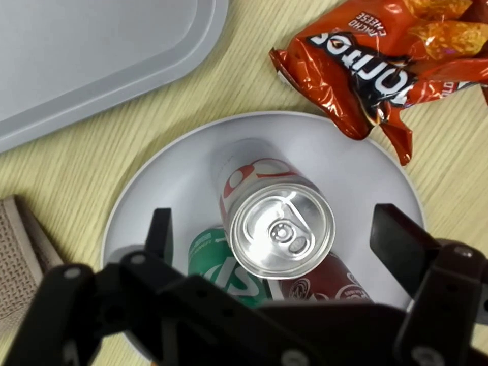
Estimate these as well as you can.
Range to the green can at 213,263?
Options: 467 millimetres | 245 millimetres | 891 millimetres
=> 245 millimetres
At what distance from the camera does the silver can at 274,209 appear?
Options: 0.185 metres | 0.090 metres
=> 0.185 metres
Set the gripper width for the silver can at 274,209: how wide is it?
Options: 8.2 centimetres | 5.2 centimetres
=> 5.2 centimetres
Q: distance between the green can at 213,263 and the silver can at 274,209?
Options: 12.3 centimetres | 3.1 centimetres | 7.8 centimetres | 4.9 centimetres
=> 7.8 centimetres
